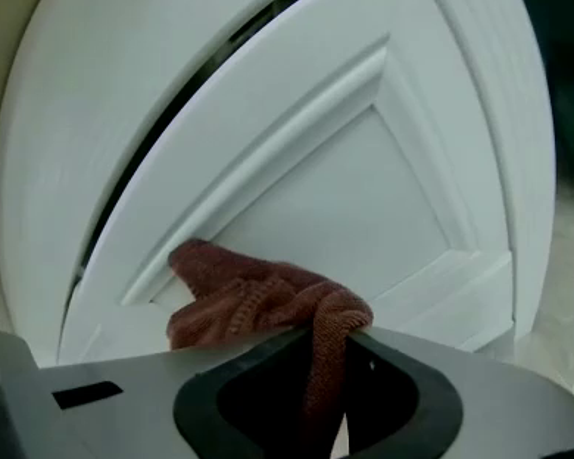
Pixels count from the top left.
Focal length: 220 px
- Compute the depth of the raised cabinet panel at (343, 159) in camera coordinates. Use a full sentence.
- The range from the camera to the raised cabinet panel at (343, 159) is 98 mm.
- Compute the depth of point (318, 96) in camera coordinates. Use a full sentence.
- The range from the camera to point (318, 96) is 77 mm.
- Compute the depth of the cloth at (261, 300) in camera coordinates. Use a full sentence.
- The range from the camera to the cloth at (261, 300) is 108 mm.
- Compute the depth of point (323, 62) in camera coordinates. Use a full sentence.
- The range from the camera to point (323, 62) is 69 mm.
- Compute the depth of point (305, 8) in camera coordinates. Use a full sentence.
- The range from the camera to point (305, 8) is 58 mm.
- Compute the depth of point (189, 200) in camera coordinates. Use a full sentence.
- The range from the camera to point (189, 200) is 101 mm.
